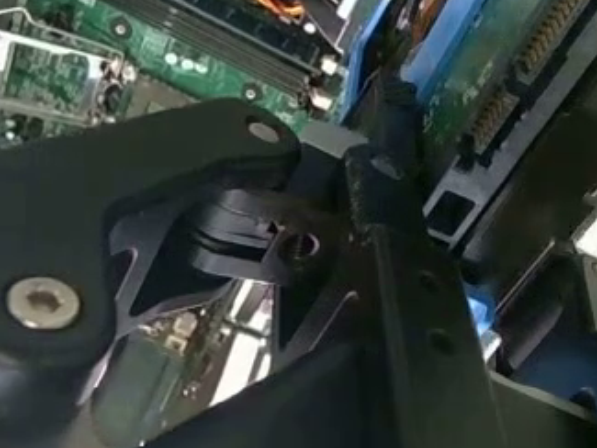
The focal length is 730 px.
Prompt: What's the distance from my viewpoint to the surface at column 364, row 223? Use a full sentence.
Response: Judging by eye, the surface at column 364, row 223 is 3.9 inches from the camera.

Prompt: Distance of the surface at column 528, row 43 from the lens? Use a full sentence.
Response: The distance from the camera to the surface at column 528, row 43 is 4.7 inches.

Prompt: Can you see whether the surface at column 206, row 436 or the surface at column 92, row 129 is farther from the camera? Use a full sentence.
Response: Between the surface at column 206, row 436 and the surface at column 92, row 129, the object deeper in the scene is the surface at column 92, row 129.

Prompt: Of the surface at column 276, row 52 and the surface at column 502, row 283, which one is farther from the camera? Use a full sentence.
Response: Between the surface at column 276, row 52 and the surface at column 502, row 283, the one that lies farther from the camera is the surface at column 276, row 52.

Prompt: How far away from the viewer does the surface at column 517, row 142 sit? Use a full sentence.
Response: The surface at column 517, row 142 sits 5.0 inches from the camera.

